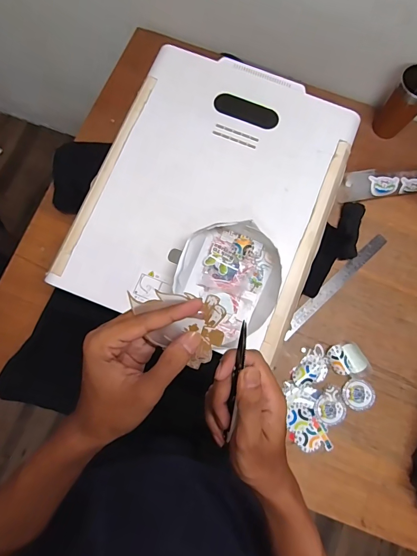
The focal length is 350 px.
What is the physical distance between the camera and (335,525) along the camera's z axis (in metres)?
1.385

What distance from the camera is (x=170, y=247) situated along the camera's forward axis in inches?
23.24

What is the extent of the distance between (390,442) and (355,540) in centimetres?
99.3

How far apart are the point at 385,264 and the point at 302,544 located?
60.2 cm

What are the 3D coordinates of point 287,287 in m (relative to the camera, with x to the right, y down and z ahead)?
(0.131, 0.016, 0.584)

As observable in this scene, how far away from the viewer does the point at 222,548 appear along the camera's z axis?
0.355 meters

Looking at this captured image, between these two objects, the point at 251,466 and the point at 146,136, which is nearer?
the point at 251,466

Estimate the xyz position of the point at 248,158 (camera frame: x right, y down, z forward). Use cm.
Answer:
(7.2, -21.3, 62.7)

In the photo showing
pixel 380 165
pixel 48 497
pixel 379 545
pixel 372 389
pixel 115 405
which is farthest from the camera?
pixel 379 545

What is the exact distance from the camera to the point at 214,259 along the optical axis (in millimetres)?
568

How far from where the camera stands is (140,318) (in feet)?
0.925

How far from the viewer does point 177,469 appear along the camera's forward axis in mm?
465

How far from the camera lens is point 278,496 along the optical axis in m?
0.316

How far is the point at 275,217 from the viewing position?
1.982 ft

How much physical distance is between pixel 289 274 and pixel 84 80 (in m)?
1.744

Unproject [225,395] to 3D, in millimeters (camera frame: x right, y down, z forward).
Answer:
(15, 108, 323)

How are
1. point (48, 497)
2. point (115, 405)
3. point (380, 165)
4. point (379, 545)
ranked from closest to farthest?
point (115, 405)
point (48, 497)
point (380, 165)
point (379, 545)

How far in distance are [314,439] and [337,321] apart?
9.46 inches

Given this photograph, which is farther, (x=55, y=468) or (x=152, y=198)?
(x=152, y=198)

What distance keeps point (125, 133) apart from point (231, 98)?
207 millimetres

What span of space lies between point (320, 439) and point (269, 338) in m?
0.279

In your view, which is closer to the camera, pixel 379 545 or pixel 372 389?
pixel 372 389

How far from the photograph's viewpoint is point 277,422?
31.2 cm
